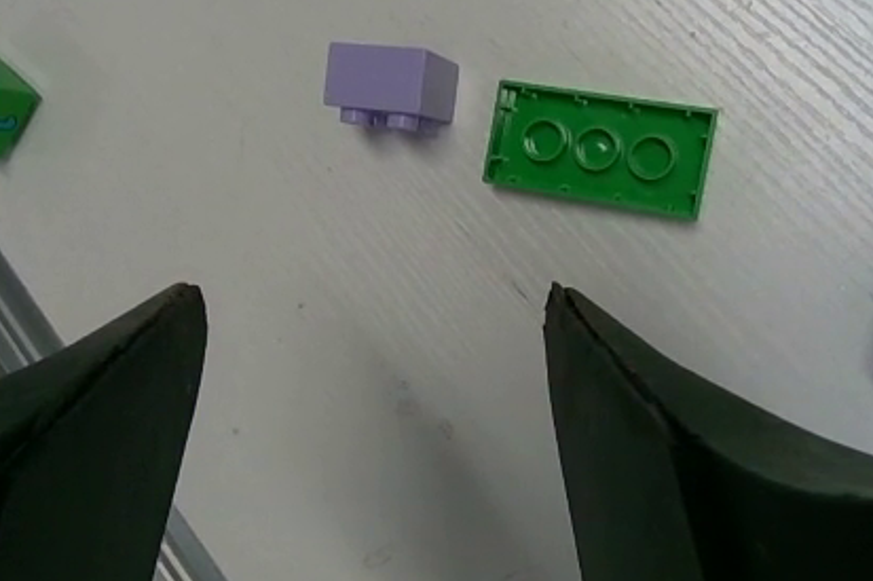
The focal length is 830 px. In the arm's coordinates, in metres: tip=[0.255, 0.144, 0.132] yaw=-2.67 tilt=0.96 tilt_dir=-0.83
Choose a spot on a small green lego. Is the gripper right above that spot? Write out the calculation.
Small green lego: at (584, 146)
Spot straight below the gripper: (521, 276)
Offset right in the image ≈ 0.020 m
Offset up in the image ≈ 0.040 m
Image right, in the arm's axes = (cos(yaw), sin(yaw)) = (cos(-2.67), sin(-2.67)) = (-0.891, -0.454)
Image up, in the arm's axes = (-sin(yaw), cos(yaw)) = (0.454, -0.891)
Move = offset right × image right + offset up × image up = 0.020 × (-0.891, -0.454) + 0.040 × (0.454, -0.891) = (0.000, -0.045) m
Goal = tip + move = (0.255, 0.144) + (0.000, -0.045) = (0.255, 0.099) m
Distance to move = √(0.000² + (-0.045)²) = 0.045 m
Lined up (within 0.02 m)? 0.045 ≥ 0.02, so no
